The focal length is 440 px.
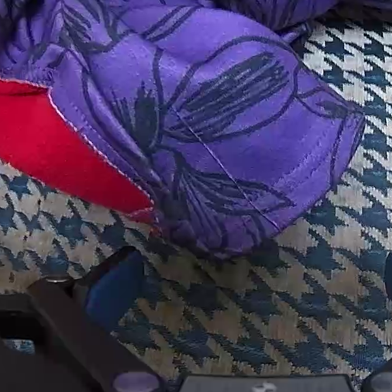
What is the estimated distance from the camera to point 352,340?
0.539 ft

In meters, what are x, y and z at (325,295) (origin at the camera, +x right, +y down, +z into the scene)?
(0.054, 0.043, 0.176)

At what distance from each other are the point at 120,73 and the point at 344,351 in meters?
0.14

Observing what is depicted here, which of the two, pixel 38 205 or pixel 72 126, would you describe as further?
pixel 38 205

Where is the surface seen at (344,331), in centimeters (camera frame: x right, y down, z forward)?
(5.9, 5.7, 16.7)

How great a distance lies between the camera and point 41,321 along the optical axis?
0.267 feet

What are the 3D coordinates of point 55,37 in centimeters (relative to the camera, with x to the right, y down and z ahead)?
(-6.1, -6.5, 17.0)

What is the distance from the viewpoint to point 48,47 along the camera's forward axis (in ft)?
0.56

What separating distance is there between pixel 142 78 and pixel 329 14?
0.528 ft

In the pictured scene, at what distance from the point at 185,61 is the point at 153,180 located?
43 millimetres

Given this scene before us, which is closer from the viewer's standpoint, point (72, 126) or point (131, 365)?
point (131, 365)

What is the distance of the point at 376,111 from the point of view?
0.705 ft

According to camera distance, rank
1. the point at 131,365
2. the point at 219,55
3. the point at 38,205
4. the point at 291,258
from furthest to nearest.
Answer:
1. the point at 38,205
2. the point at 291,258
3. the point at 219,55
4. the point at 131,365

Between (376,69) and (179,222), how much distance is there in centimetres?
15.4

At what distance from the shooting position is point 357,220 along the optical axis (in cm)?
18.9

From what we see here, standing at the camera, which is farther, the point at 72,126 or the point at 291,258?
the point at 291,258

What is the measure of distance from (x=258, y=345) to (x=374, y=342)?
0.157 ft

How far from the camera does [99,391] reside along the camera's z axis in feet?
0.20

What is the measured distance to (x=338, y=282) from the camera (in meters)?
0.18

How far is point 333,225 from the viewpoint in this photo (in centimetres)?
19.1

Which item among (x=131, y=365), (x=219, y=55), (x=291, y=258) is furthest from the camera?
(x=291, y=258)

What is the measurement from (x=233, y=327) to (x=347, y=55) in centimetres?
16.6

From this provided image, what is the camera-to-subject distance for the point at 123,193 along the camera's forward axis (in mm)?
160
